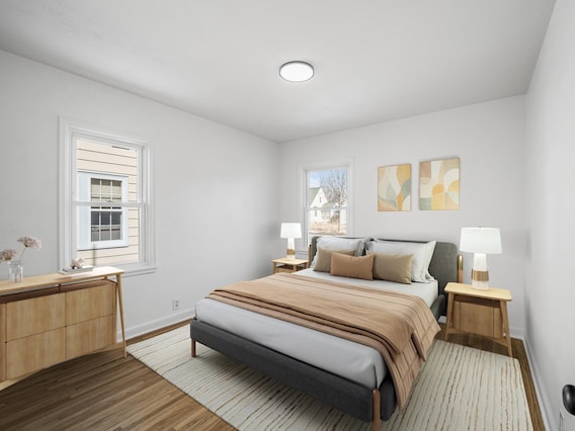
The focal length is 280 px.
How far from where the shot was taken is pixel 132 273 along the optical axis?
3.17m

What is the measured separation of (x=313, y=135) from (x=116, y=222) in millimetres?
3135

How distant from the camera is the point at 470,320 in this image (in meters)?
2.83

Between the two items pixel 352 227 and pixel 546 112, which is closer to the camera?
pixel 546 112

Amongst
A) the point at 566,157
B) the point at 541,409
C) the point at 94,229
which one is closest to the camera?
the point at 566,157

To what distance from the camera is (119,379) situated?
236 centimetres

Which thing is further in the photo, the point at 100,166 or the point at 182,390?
the point at 100,166

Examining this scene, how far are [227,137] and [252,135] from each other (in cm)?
56

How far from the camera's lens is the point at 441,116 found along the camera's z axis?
3565mm

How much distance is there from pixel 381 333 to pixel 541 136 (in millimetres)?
2085

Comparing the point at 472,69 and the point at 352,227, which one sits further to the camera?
the point at 352,227

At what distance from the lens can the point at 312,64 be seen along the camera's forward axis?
2.53 m

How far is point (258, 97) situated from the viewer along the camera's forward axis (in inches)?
127

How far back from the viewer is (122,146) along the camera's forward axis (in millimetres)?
3213

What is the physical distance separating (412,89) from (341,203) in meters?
1.99

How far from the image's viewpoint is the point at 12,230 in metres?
2.43

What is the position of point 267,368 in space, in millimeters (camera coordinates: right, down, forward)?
(-142, 1119, 2061)

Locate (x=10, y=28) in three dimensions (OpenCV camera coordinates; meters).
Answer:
(-2.03, -1.37, 2.10)

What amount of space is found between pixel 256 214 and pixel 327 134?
178 cm

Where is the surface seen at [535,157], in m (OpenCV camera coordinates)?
(2.25, -0.53, 2.54)

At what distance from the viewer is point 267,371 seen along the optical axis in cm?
206

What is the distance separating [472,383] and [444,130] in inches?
111

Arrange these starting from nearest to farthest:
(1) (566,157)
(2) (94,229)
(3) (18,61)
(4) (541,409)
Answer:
1. (1) (566,157)
2. (4) (541,409)
3. (3) (18,61)
4. (2) (94,229)
